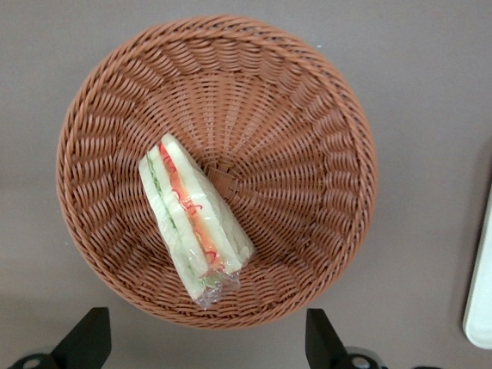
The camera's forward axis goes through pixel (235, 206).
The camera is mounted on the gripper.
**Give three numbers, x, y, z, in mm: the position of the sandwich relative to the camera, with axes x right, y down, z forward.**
(-37, 7, 272)

